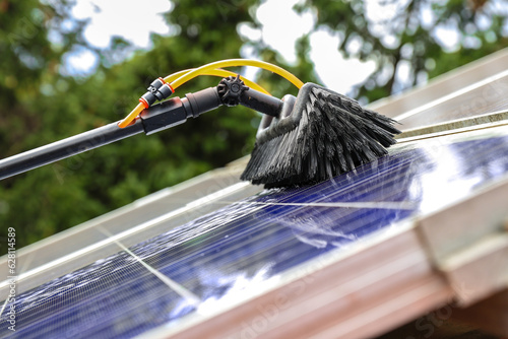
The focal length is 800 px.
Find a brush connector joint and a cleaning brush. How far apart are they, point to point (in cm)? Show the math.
Brush connector joint: pixel (231, 90), depth ≈ 107.5 cm
Cleaning brush: pixel (316, 138), depth ≈ 101.3 cm
Gap across the image ≈ 12.9 cm
Depth gap = 107.5 - 101.3 = 6.2 cm
Total distance = √(gap across the image² + depth gap²) = √(12.9² + 6.2²) = 14.3 cm
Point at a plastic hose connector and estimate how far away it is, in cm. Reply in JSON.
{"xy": [155, 92], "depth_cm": 104.2}
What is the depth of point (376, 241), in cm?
66.4
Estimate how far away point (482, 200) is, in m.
0.674
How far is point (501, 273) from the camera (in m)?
0.671
